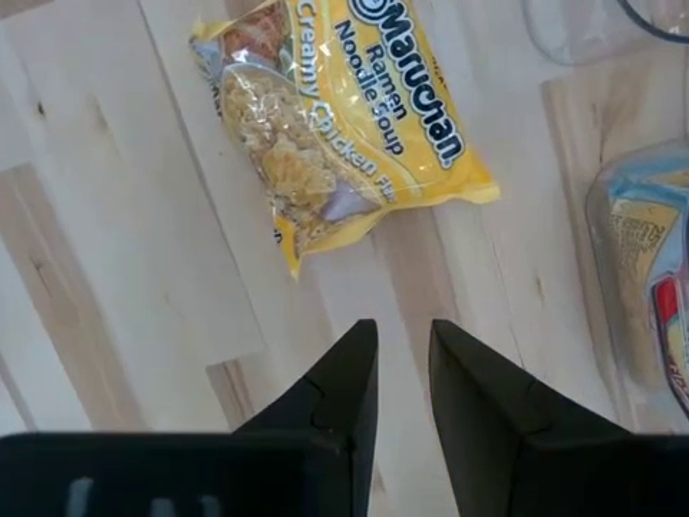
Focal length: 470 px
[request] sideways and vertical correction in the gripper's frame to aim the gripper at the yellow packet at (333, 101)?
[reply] 0.9 in left / 2.0 in up.
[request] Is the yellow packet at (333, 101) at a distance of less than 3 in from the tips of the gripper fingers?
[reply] No.
